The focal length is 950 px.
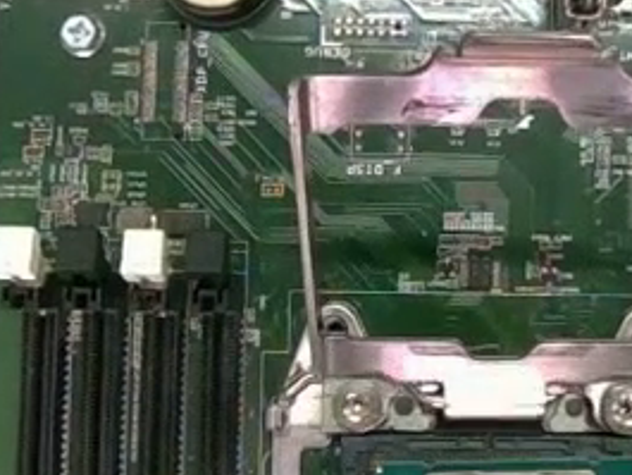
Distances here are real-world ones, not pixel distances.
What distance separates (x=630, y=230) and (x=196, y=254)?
7.6cm

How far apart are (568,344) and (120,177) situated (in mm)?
85

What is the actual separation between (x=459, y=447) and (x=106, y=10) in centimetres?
10.0

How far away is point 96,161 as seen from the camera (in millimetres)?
176

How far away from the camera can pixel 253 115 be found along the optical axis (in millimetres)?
173

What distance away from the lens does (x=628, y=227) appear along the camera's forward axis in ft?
0.54

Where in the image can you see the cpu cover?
(521,79)

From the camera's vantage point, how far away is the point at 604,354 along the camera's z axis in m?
0.16

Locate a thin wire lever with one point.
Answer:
(306, 258)

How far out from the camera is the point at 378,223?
0.17 meters

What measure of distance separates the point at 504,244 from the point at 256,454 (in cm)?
5.7

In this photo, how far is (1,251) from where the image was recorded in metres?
0.16

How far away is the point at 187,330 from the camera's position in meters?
0.17

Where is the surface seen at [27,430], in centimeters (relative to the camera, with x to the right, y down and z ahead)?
(-4.9, 3.3, 17.2)

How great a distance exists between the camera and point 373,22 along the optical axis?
17.2cm

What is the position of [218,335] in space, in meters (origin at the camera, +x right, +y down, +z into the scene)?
(-0.016, 0.017, 0.170)
